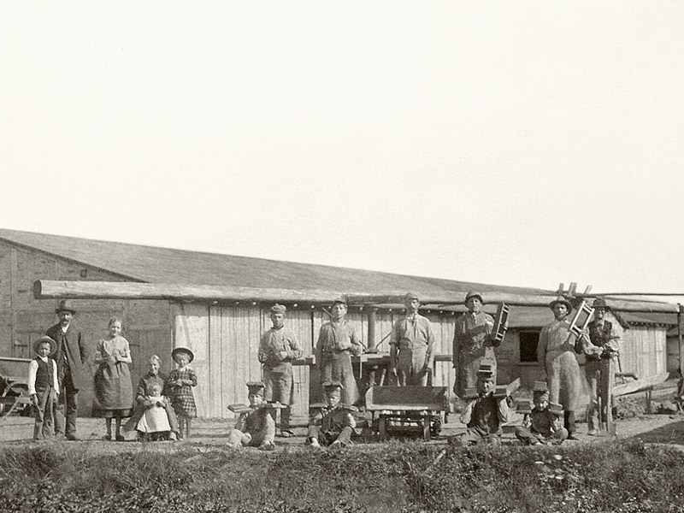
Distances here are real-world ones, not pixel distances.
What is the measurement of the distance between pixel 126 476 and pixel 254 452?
1.58 meters

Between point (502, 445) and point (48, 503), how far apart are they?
212 inches

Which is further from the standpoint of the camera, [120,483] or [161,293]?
[161,293]

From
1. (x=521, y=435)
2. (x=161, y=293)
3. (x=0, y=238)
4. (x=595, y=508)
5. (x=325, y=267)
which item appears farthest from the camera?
(x=325, y=267)

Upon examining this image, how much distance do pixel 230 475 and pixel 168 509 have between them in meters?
0.83

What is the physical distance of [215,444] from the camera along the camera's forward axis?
12584 millimetres

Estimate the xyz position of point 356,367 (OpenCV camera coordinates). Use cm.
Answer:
(25, 188, 1642)

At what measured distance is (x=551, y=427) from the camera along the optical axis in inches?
501

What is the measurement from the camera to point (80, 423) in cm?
1692

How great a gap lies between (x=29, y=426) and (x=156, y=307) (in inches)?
132

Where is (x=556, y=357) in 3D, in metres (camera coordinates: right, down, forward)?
(2.99, 1.41, 13.44)

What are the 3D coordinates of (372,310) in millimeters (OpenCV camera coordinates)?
(548, 979, 17401)

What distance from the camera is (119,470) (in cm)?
1102

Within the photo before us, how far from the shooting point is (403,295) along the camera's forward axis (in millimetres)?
16254

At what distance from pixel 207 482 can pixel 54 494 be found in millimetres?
1729

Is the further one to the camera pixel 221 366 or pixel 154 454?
pixel 221 366

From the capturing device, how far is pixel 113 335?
13729mm

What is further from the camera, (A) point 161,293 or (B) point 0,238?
(B) point 0,238

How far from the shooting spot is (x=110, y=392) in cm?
1339

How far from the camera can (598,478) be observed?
1086 cm

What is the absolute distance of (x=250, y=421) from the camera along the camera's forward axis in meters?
12.8

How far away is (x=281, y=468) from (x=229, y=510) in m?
0.98

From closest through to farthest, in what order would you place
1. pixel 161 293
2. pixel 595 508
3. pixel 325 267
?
pixel 595 508, pixel 161 293, pixel 325 267
